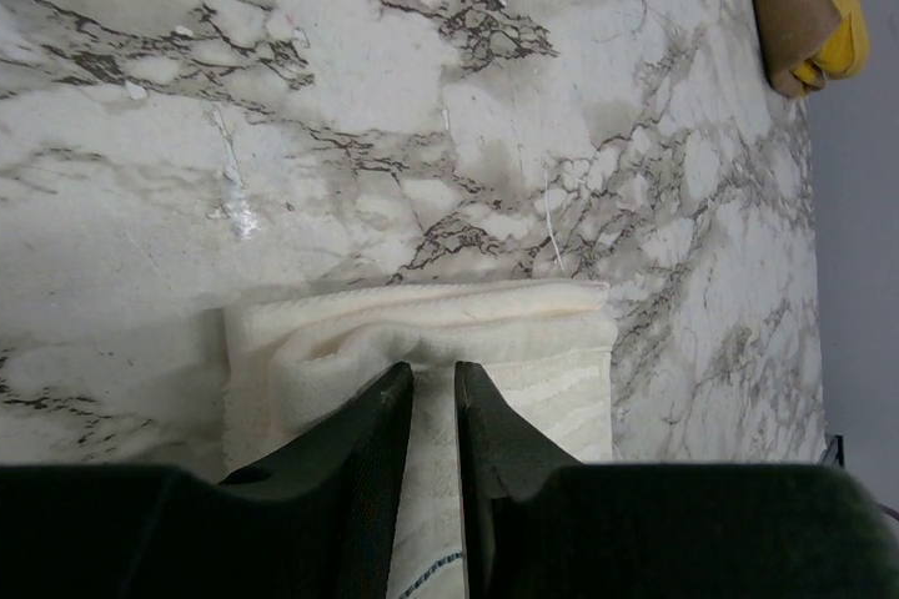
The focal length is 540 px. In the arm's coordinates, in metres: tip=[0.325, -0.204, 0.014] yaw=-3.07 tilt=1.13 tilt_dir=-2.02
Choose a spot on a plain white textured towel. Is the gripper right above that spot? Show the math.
Plain white textured towel: pixel (312, 346)
Where the gripper would land: (425, 373)
Offset right in the image: about -0.033 m
Offset up in the image: about 0.008 m
Image right, in the arm's axes = (cos(yaw), sin(yaw)) = (cos(-3.07), sin(-3.07)) = (-0.997, -0.072)
Image up, in the arm's axes = (-sin(yaw), cos(yaw)) = (0.072, -0.997)
Move = offset right * image right + offset up * image up = -0.033 * (-0.997, -0.072) + 0.008 * (0.072, -0.997) = (0.033, -0.006) m
Goal = tip + move = (0.325, -0.204) + (0.033, -0.006) = (0.358, -0.210) m
Length of the move = sqrt(0.033^2 + (-0.006)^2) = 0.034 m
Lined up (within 0.02 m)? 0.034 >= 0.02, so no
